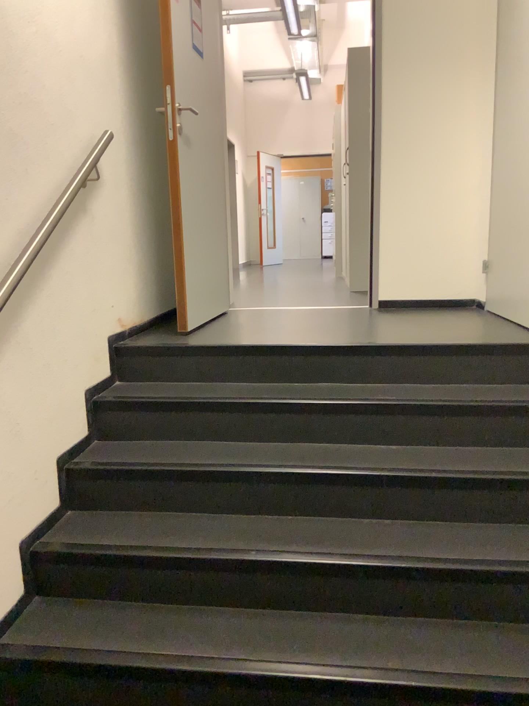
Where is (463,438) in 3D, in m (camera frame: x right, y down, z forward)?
(0.73, 0.34, 2.14)

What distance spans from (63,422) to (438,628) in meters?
1.39

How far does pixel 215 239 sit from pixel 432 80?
5.19 feet

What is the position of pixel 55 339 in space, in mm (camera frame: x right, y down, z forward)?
(-727, -21, 2037)

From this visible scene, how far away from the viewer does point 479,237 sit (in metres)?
3.40

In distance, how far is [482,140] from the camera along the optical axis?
11.0ft

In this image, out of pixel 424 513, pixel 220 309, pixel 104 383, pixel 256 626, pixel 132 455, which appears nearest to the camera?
pixel 256 626

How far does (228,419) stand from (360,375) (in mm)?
580

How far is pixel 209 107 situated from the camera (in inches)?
116

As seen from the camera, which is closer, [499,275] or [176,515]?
[176,515]

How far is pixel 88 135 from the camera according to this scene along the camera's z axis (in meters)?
2.28

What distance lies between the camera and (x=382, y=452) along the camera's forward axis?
2.08m

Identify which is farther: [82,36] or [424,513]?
[82,36]

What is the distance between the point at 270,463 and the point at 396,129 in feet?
7.46

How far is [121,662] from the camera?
1.58 metres

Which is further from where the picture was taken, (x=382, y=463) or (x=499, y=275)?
(x=499, y=275)

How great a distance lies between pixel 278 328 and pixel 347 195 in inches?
94.4

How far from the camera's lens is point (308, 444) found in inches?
85.5

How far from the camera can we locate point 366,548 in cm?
179

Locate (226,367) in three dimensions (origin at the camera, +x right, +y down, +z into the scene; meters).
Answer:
(-0.16, 0.09, 2.48)

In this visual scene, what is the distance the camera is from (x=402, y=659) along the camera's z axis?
154cm

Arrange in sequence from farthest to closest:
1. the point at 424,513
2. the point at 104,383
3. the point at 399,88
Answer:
the point at 399,88
the point at 104,383
the point at 424,513

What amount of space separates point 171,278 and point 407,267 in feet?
4.65
